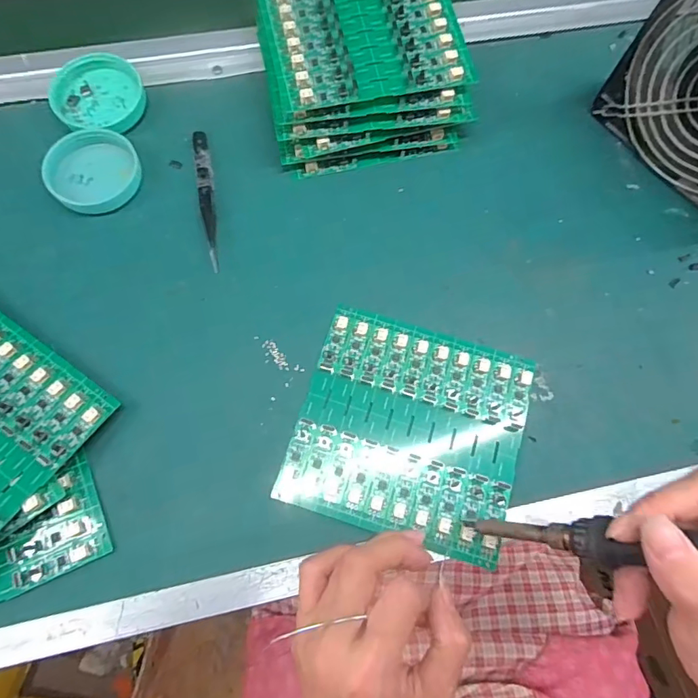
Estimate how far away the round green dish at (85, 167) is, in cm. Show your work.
Edge pixels: (41, 172), (142, 172)
Physical span across the view: about 7.4 cm
Span in pixels = 142 - 41 = 101 px
Focal length: about 480 px
Depth = focal length * physical span / span in pixels = 480 * 7.4 / 101 = 35.2 cm
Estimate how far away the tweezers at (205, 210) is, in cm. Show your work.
Edge pixels: (199, 131), (214, 270)
Physical span across the view: about 10.3 cm
Span in pixels = sqrt((214 - 199)^2 + (270 - 131)^2) = 140 px
Depth = focal length * physical span / span in pixels = 480 * 10.3 / 140 = 35.3 cm
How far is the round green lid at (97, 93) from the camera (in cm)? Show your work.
Edge pixels: (48, 93), (146, 93)
Physical span across the view: about 7.5 cm
Span in pixels = 146 - 48 = 98 px
Depth = focal length * physical span / span in pixels = 480 * 7.5 / 98 = 36.7 cm
